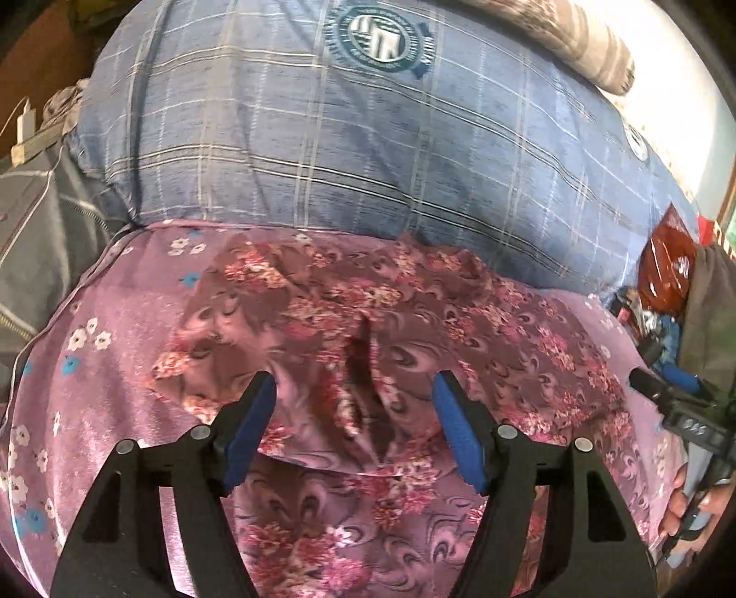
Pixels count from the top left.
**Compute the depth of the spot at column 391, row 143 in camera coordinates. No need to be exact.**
~12 in

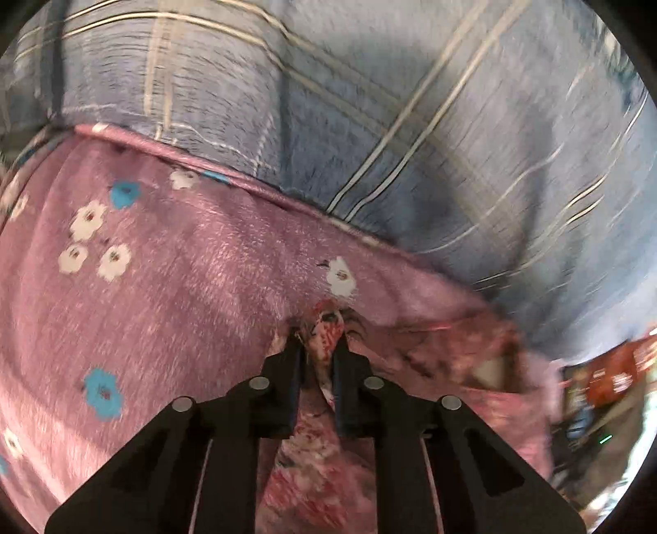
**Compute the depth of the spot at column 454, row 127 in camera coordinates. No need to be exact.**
~3 in

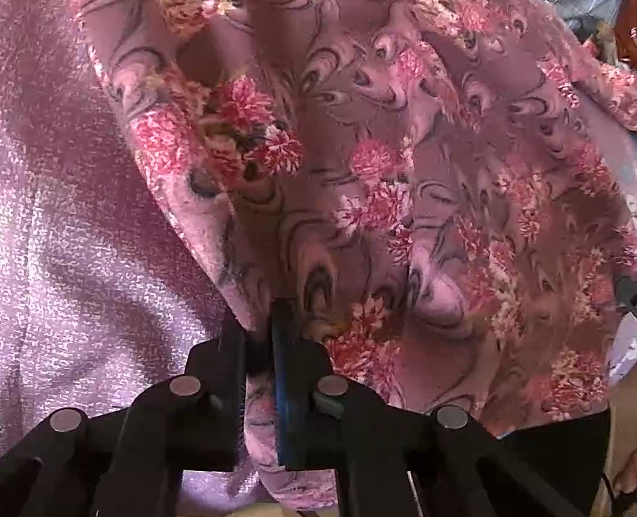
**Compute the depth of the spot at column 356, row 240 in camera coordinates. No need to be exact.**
~5 in

